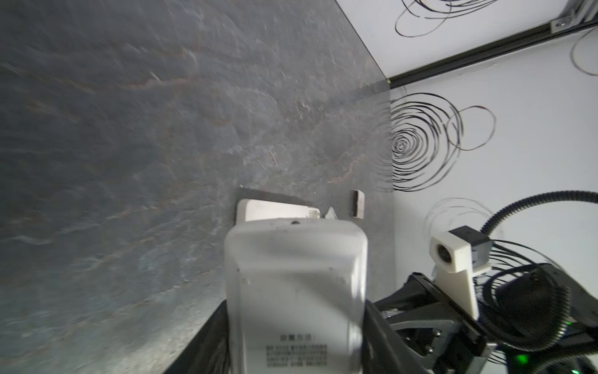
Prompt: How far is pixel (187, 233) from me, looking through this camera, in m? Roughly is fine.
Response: 0.17 m.

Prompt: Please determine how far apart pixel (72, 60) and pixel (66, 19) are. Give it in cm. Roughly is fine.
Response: 2 cm.

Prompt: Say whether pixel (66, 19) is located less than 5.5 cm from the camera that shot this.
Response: Nope.

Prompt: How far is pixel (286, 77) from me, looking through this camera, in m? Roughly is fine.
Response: 0.28 m.

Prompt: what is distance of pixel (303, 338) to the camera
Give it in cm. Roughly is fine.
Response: 8 cm.

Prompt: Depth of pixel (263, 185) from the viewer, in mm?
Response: 238 mm.

